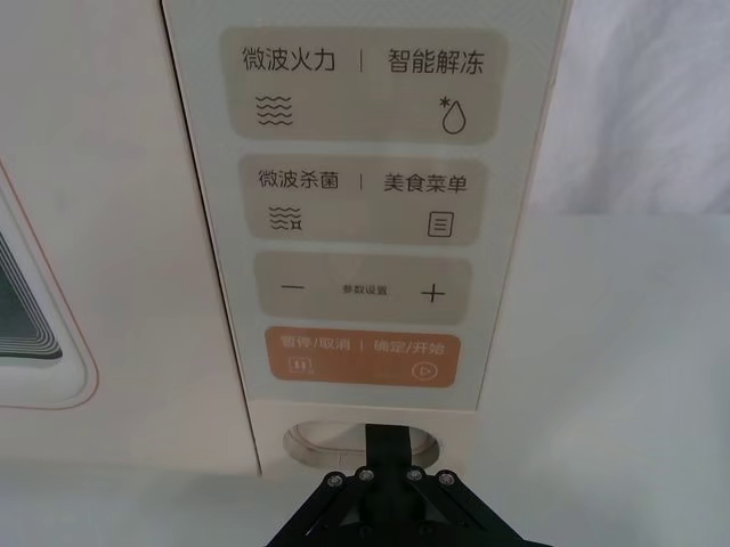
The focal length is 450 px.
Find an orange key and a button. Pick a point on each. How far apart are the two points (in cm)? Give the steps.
Orange key: pixel (362, 356), depth ≈ 13.8 cm
Button: pixel (325, 439), depth ≈ 16.9 cm
Gap across the image ≈ 3.9 cm
Depth gap = 16.9 − 13.8 = 3.1 cm
Straight-line distance = √(gap across the image² + depth gap²) = √(3.9² + 3.1²) = 5.0 cm
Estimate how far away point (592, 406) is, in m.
0.233
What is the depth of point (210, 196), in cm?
11.0
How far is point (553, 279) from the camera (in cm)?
32.7
